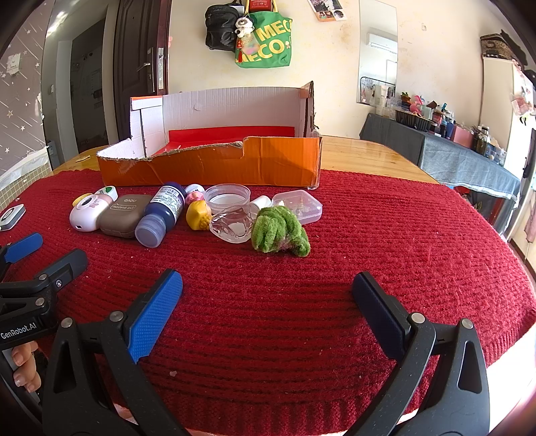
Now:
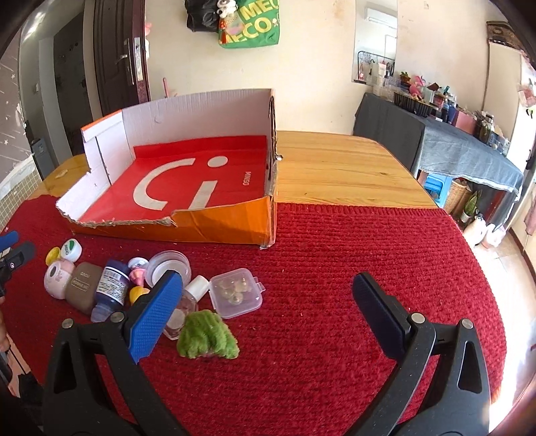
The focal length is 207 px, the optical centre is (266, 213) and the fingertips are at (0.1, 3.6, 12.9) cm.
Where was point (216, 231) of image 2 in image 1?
[274, 166]
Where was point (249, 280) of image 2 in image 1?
[307, 198]
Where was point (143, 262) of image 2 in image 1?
[201, 190]
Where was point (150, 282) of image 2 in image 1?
[209, 203]
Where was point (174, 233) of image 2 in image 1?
[233, 170]
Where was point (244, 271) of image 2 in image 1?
[303, 192]
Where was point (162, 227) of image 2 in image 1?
[227, 158]
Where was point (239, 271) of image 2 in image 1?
[298, 192]
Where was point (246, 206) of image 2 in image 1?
[303, 141]
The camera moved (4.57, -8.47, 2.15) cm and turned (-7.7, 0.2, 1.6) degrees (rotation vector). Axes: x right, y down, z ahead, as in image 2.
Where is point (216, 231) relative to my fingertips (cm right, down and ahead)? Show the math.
In image 1: (274, 166)
Lens distortion: small
With the camera's turn undone = (274, 166) rotated by (7.7, -0.2, -1.6) degrees = (272, 135)
Shift in y = 135 - 231 = -96 px
Pixels from centre = 135 - 213 = -78 px
Depth = (focal length * move down - pixels from centre * move ahead) / shift = (207 * (-8.47) - (-78) * 2.15) / (-96) = (-1753.29 - (-167.7)) / (-96) = -1585.59 / (-96) = 16.5 cm
Right of the camera = (x - centre x) * depth / focal length = (216 - 266) * 16.5 / 207 = -4.0 cm
Down from the camera = (y - centre y) * depth / focal length = (231 - 213) * 16.5 / 207 = 1.4 cm
Offset = (right, down, depth) - fingertips = (-4.0, 1.4, 16.5) - (0.1, 3.6, 12.9) = (-4.1, -2.2, 3.6) cm
Would the fingertips close on that exact spot? no
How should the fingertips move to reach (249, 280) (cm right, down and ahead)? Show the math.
In image 1: (307, 198)
Lens distortion: small
With the camera's turn undone = (307, 198) rotated by (7.7, -0.2, -1.6) degrees = (306, 168)
Shift in y = 168 - 280 = -112 px
Pixels from centre = 168 - 213 = -45 px
Depth = (focal length * move down - pixels from centre * move ahead) / shift = (207 * (-8.47) - (-45) * 2.15) / (-112) = (-1753.29 - (-96.75)) / (-112) = -1656.54 / (-112) = 14.8 cm
Right of the camera: about -1.3 cm
Down from the camera: about 5.0 cm
Offset = (right, down, depth) - fingertips = (-1.3, 5.0, 14.8) - (0.1, 3.6, 12.9) = (-1.4, 1.4, 1.9) cm
Would the fingertips close on that exact spot? maybe
